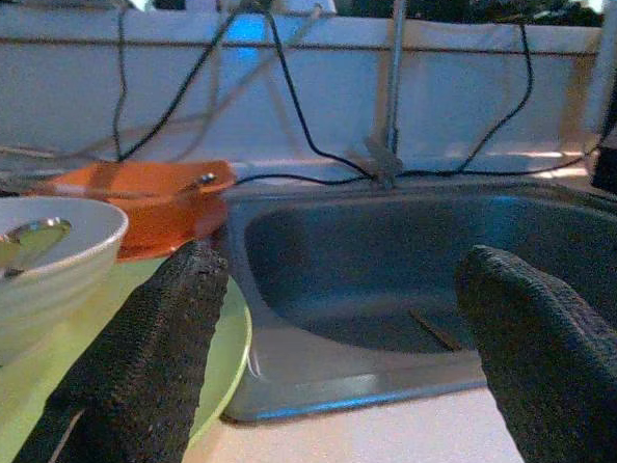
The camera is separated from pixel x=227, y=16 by 0.534 metres.
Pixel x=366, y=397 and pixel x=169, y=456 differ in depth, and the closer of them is pixel x=169, y=456.
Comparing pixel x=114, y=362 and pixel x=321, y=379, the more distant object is pixel x=321, y=379.
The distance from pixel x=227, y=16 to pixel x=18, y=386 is 0.485 metres.
